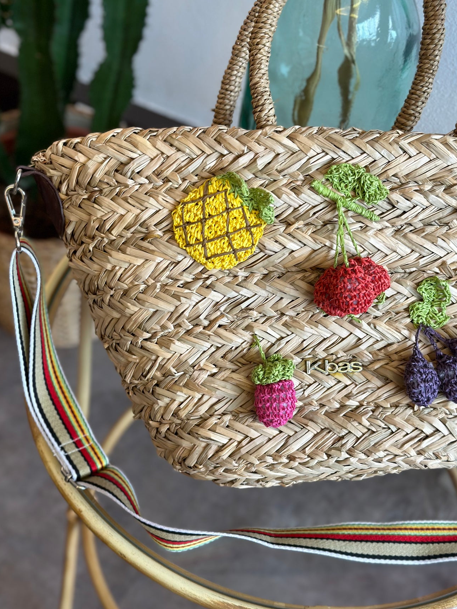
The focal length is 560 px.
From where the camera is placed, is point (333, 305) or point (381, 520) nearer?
point (333, 305)

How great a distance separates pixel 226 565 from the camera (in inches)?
39.2

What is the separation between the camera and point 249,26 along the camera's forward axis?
0.52 m

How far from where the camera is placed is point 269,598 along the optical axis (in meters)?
0.96

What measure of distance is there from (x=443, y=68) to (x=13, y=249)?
76 centimetres

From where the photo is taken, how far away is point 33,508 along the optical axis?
1.06 meters

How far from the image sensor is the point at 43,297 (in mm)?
529

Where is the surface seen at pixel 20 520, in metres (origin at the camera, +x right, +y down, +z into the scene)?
(-0.39, 0.40, 1.05)

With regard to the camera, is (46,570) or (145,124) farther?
(145,124)

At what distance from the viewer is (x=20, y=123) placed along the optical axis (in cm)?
107

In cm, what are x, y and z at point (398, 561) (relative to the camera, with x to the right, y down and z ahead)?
(14, 21, 47)

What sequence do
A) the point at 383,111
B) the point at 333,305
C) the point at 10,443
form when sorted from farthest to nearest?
the point at 10,443 → the point at 383,111 → the point at 333,305

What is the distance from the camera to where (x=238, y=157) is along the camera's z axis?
46 centimetres

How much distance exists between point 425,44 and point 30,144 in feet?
2.63

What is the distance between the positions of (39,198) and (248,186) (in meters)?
0.83

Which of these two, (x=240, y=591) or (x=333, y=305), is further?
(x=240, y=591)

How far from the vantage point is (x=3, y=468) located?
1112 mm

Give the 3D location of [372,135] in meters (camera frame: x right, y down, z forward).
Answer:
(0.12, -0.14, 0.47)

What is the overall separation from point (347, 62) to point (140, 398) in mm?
403

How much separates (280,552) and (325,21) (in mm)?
873

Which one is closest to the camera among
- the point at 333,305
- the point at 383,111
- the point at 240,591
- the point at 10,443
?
the point at 333,305

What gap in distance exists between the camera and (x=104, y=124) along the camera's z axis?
1.04m

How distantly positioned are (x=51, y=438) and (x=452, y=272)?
0.38 m
